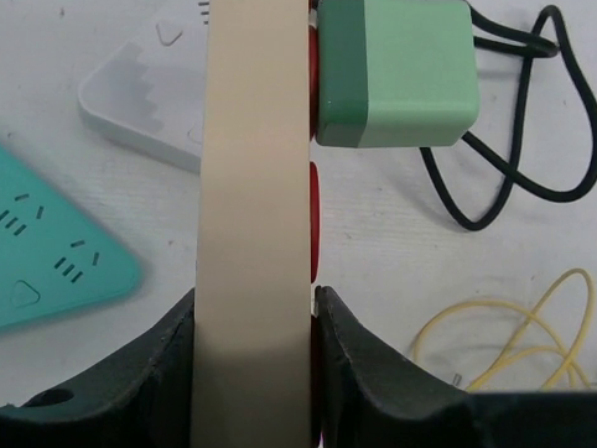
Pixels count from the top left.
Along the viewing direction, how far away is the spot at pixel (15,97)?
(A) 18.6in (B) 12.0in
B
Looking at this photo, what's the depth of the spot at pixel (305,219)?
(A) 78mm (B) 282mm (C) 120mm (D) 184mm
C
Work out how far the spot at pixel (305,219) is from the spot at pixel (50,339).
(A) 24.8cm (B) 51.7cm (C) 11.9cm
A
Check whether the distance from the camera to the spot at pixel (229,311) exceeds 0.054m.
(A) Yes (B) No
A
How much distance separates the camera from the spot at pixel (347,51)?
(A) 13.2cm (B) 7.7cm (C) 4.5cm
A
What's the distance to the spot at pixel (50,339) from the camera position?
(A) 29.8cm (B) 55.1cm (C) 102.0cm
A
